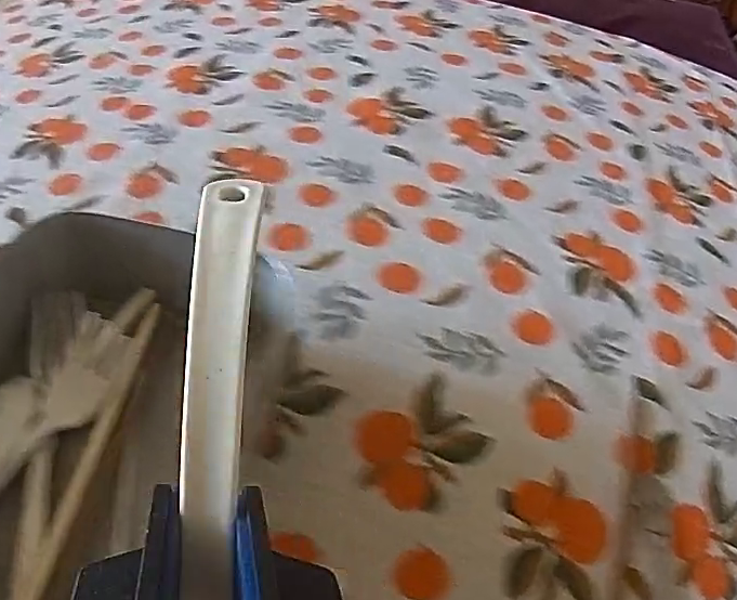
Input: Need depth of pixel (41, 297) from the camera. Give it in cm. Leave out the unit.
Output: 26.8
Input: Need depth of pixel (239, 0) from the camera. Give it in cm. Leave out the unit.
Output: 57.0
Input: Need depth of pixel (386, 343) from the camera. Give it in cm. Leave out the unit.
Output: 30.2
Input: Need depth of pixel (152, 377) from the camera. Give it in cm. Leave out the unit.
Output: 27.1
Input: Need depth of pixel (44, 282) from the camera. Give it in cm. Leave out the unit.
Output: 26.7
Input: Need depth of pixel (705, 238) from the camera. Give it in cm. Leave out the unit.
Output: 38.9
